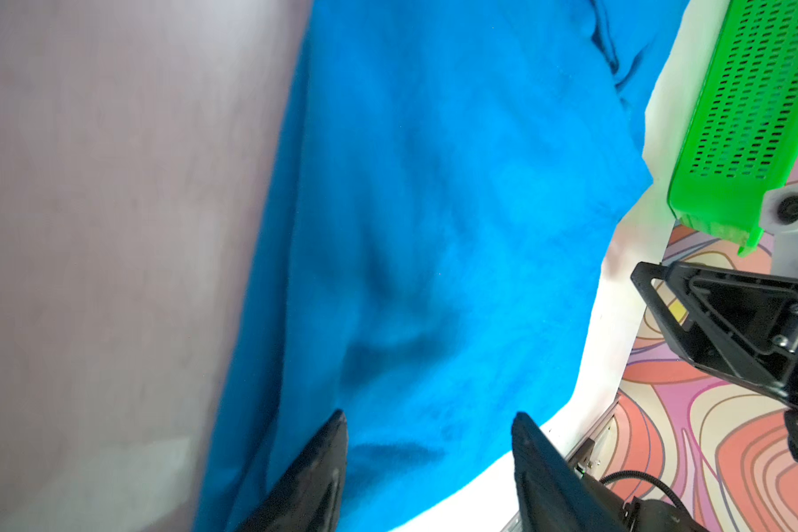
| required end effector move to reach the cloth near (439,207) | 0 cm to the right / 6 cm up / 3 cm forward |
